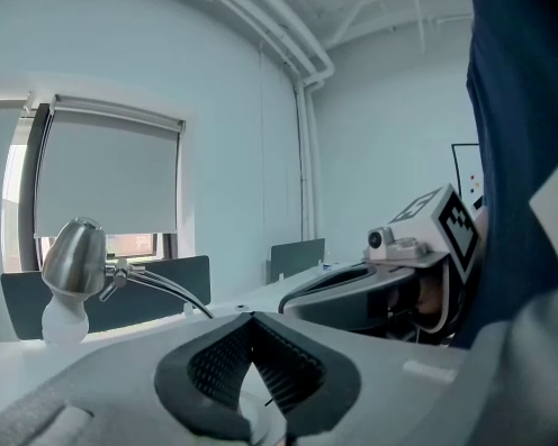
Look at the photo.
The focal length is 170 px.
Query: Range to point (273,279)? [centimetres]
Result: about 109.7 centimetres
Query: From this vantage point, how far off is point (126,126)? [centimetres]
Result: about 60.5 centimetres
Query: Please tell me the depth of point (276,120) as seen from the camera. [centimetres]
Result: about 135.7 centimetres
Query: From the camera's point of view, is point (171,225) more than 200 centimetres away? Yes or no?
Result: no
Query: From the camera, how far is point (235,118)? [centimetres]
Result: about 100.3 centimetres
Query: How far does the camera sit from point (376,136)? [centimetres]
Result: about 147.5 centimetres
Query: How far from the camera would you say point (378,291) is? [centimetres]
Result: about 10.3 centimetres
